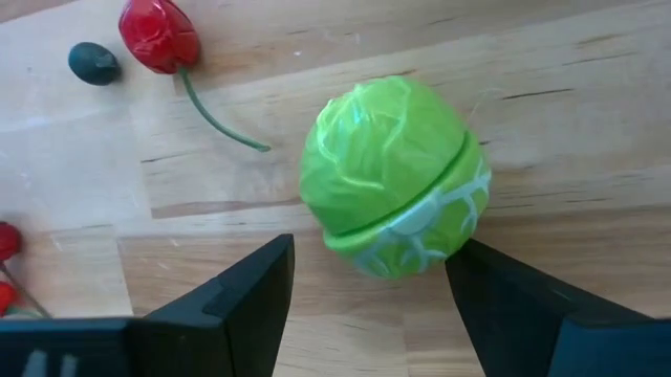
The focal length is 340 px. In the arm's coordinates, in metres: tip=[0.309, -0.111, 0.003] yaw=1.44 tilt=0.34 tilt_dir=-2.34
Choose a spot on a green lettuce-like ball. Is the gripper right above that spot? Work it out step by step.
Green lettuce-like ball: pixel (392, 178)
Where the gripper would land: (372, 247)
Error right in the image ≈ 0.010 m
Error up in the image ≈ 0.026 m
Image right, in the arm's axes = (cos(yaw), sin(yaw)) = (cos(1.44), sin(1.44)) = (0.130, 0.991)
Image up, in the arm's axes = (-sin(yaw), cos(yaw)) = (-0.991, 0.130)
Move = error right × image right + error up × image up = 0.010 × (0.130, 0.991) + 0.026 × (-0.991, 0.130) = (-0.024, 0.013) m
New position = tip + move = (0.309, -0.111) + (-0.024, 0.013) = (0.285, -0.098) m
Distance to move = √((-0.024)² + 0.013²) = 0.027 m
Lined up (within 0.02 m)? 0.027 ≥ 0.02, so no
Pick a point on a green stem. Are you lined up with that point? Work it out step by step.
Green stem: pixel (203, 110)
Where the gripper would land: (372, 247)
Error right in the image ≈ -0.064 m
Error up in the image ≈ 0.045 m
Image right, in the arm's axes = (cos(yaw), sin(yaw)) = (cos(1.44), sin(1.44)) = (0.130, 0.991)
Image up, in the arm's axes = (-sin(yaw), cos(yaw)) = (-0.991, 0.130)
Move = error right × image right + error up × image up = -0.064 × (0.130, 0.991) + 0.045 × (-0.991, 0.130) = (-0.053, -0.058) m
New position = tip + move = (0.309, -0.111) + (-0.053, -0.058) = (0.256, -0.169) m
Distance to move = √((-0.053)² + (-0.058)²) = 0.079 m
Lined up (within 0.02 m)? 0.079 ≥ 0.02, so no
